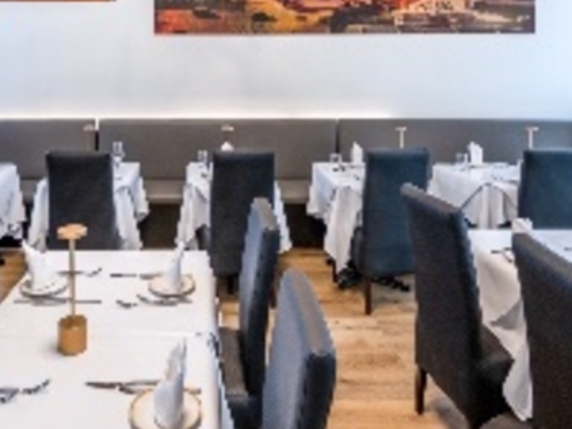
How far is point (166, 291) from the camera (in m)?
2.500
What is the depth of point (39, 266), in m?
2.506
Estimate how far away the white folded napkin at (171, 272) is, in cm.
250.4
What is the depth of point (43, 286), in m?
2.487
